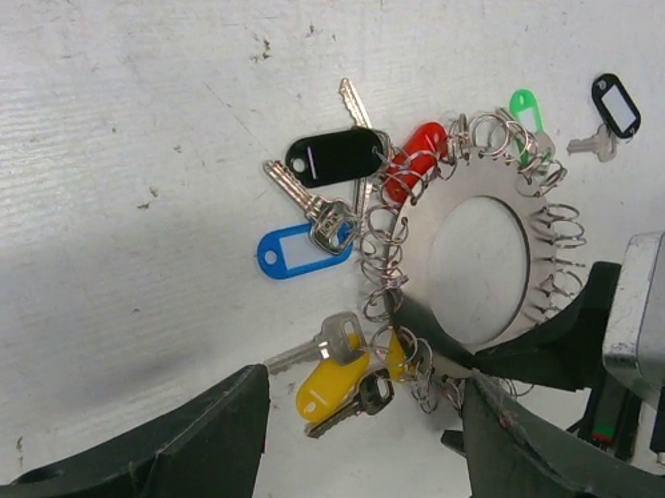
Prompt: If pixel rows were numbered from the bottom of the photo upward, which of the black tag seen at (335, 157) or the silver key seen at (332, 344) would sit on a lower-numbered row?
Response: the silver key

Prompt: With y measured upward from the image's bottom edge, which of the black tag seen at (335, 157) or the silver key seen at (332, 344) comes first when sorting by y descending?
Response: the black tag

